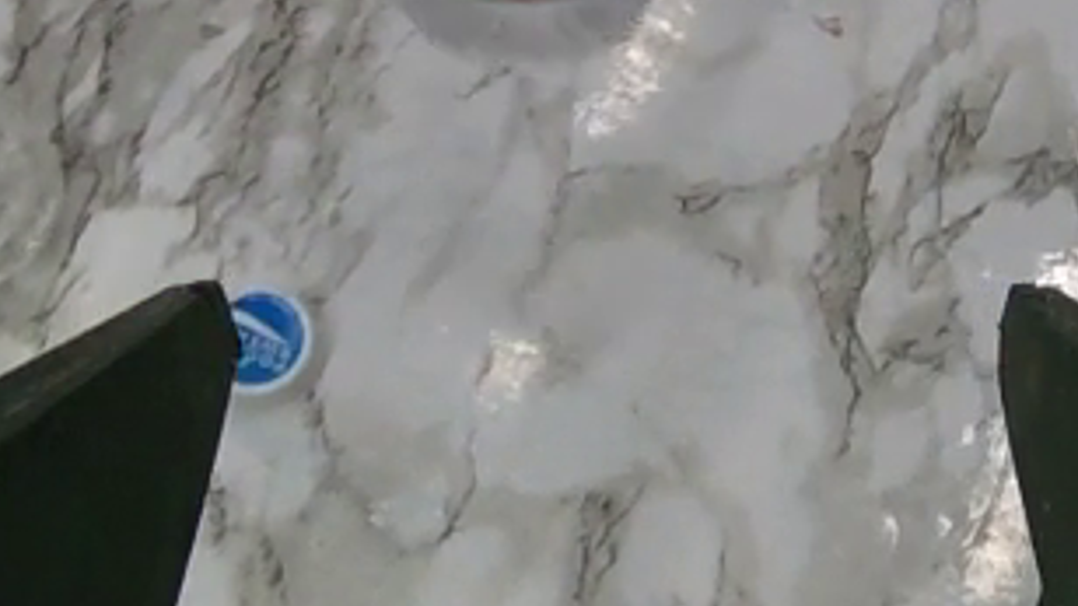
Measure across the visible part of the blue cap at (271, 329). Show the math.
Actual size ≈ 2.5 cm
Endpoints: (270, 292), (274, 390)
Apparent size = √((274 − 270)² + (390 − 292)²) = 98 px
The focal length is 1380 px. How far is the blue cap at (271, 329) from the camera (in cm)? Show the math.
Distance from the camera = focal length × actual size ÷ apparent size = 1380 × 2.5 ÷ 98 = 35.2 cm
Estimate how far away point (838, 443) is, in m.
0.367
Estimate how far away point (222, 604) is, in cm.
34.3
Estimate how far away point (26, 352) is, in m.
0.363
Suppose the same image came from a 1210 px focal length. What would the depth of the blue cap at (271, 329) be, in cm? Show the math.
Distance from the camera = focal length × actual size ÷ apparent size = 1210 × 2.5 ÷ 98 = 30.9 cm
